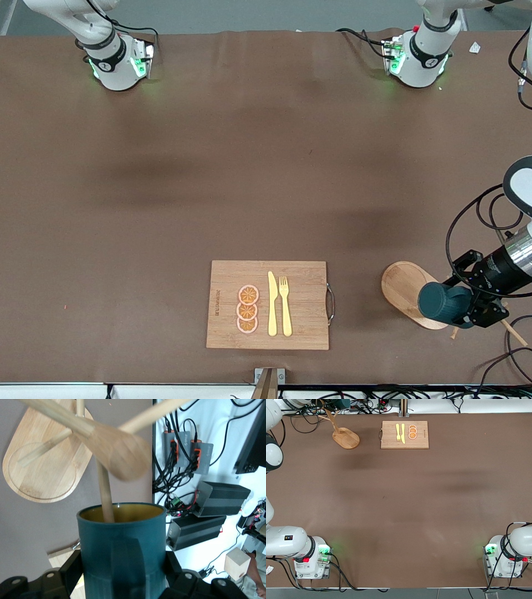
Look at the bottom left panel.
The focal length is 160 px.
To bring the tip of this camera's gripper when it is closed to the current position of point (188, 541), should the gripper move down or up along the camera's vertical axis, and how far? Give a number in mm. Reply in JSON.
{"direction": "down", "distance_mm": 94}

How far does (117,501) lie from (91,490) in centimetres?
8.0

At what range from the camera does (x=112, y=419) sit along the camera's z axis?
1.115ft

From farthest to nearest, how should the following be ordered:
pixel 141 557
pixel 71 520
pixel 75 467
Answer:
pixel 71 520 → pixel 75 467 → pixel 141 557

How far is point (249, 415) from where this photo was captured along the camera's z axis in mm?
519

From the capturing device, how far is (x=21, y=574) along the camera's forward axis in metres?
0.427

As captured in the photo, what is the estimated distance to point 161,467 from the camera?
46.0 cm

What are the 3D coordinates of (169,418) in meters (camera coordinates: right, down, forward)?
(0.089, -0.206, 0.400)

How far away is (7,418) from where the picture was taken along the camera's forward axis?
26.9 cm

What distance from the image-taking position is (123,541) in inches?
4.04

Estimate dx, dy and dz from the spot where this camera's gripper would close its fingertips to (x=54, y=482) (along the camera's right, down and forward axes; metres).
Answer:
(-0.159, -0.102, 0.177)

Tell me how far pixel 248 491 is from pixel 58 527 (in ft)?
2.259

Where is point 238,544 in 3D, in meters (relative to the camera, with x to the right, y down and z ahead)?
(0.669, 0.280, 1.023)

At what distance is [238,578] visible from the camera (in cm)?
102.0

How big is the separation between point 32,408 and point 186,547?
2.140ft

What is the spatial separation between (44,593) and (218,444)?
0.589 metres

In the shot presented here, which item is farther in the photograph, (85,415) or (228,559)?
(228,559)

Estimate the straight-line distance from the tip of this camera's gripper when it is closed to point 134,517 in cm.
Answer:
4.6

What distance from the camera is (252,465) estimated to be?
613 millimetres

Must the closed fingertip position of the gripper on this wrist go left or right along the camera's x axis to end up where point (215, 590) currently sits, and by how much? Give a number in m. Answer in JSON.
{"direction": "right", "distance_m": 0.059}

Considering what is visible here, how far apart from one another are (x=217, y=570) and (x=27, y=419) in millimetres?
1261

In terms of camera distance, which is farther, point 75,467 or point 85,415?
point 75,467

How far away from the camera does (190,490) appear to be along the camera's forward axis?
566 mm

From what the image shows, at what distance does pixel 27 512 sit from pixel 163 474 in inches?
12.86

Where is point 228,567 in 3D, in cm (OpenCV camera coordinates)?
(62.1, 43.5, 104.9)

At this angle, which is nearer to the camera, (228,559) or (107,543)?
(107,543)

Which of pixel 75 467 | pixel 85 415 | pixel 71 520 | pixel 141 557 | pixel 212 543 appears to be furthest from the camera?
pixel 212 543
